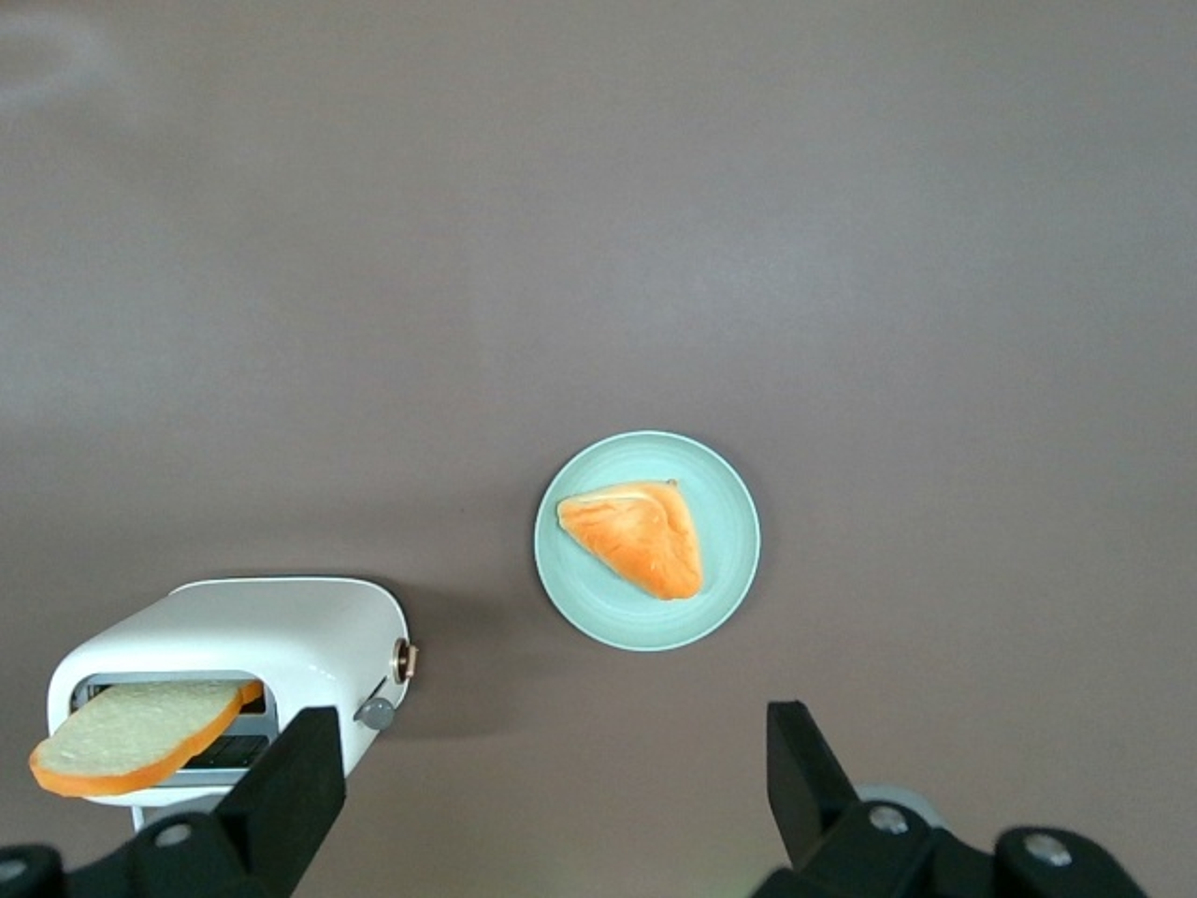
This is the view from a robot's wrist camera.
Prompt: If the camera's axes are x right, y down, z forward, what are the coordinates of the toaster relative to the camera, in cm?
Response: (-21.2, 14.2, 53.5)

